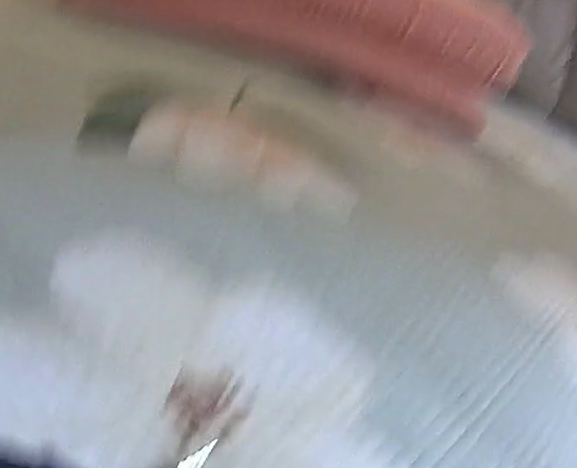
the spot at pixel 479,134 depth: 927 mm
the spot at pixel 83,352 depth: 262 mm
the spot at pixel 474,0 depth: 893 mm
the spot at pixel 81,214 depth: 354 mm
